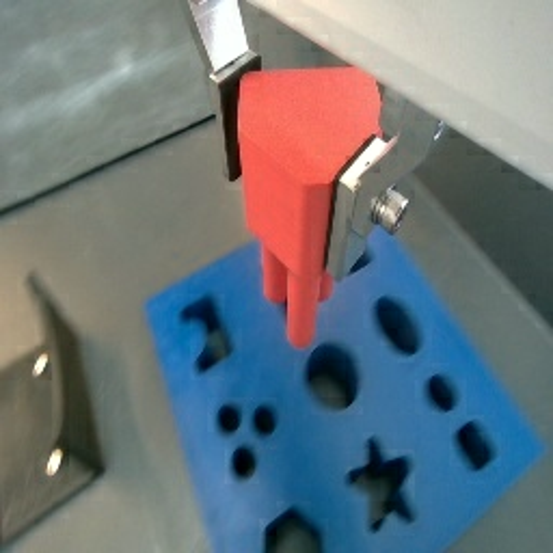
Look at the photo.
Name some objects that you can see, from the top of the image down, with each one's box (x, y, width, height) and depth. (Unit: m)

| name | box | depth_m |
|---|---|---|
| blue shape sorting board | [147, 231, 393, 322] | 0.242 |
| black metal bracket | [0, 276, 104, 268] | 0.285 |

